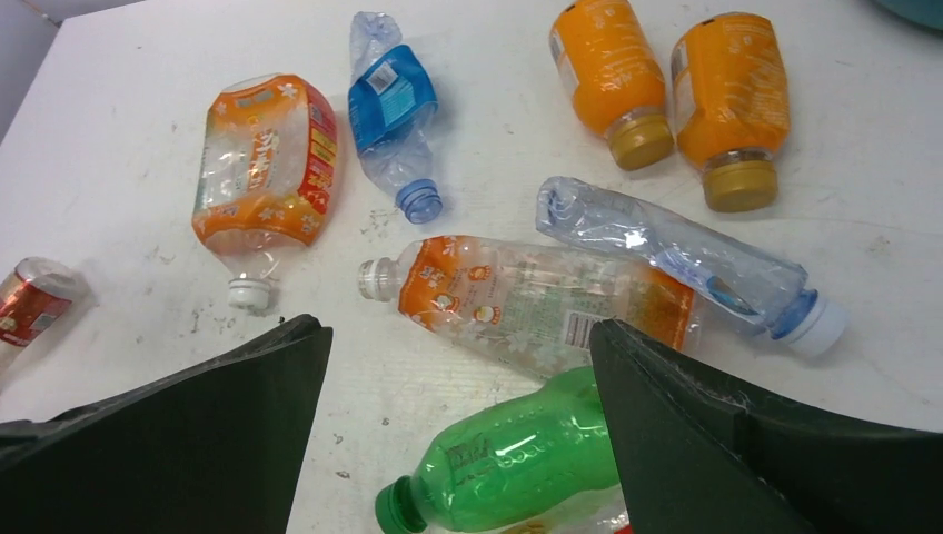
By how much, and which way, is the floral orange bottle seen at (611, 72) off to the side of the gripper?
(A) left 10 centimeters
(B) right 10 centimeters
B
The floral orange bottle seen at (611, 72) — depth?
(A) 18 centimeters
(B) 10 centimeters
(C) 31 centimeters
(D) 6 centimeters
C
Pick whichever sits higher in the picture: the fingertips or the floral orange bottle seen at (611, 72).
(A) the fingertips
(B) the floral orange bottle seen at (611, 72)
B
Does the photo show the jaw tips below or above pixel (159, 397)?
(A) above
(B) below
A
